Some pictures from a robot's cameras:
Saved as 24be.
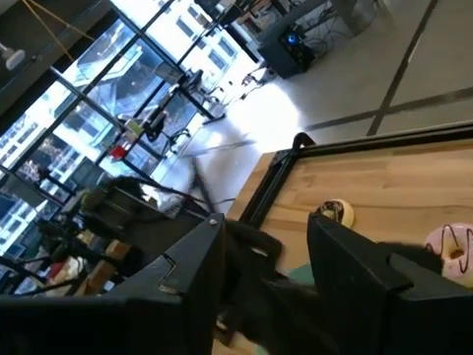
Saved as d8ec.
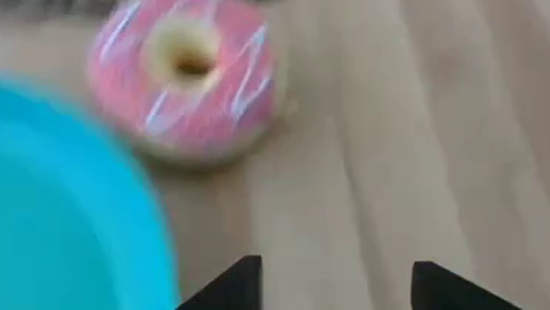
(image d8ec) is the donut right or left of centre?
left
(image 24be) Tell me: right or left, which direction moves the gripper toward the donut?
right
